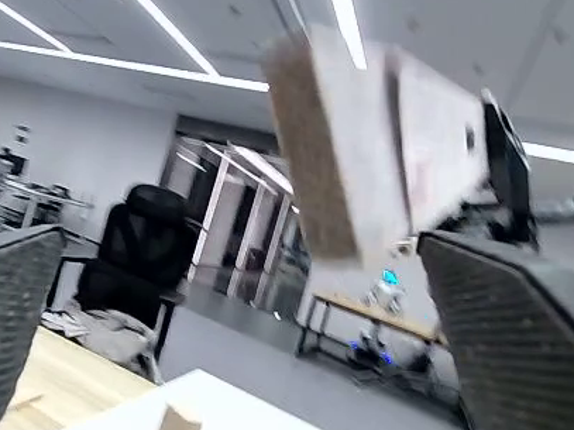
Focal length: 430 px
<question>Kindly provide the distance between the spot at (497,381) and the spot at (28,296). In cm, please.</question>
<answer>Roughly 8.5 centimeters in a straight line.</answer>
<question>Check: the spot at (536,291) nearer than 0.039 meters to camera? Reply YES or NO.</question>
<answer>NO</answer>
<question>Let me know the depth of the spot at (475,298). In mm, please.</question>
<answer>Close to 78 millimeters.</answer>
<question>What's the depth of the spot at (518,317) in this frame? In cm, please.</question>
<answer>Somewhere near 6.8 centimeters.</answer>
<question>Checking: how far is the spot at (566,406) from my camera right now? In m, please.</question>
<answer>The depth is 0.058 meters.</answer>
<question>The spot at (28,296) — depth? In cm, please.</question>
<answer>Somewhere near 7.8 centimeters.</answer>
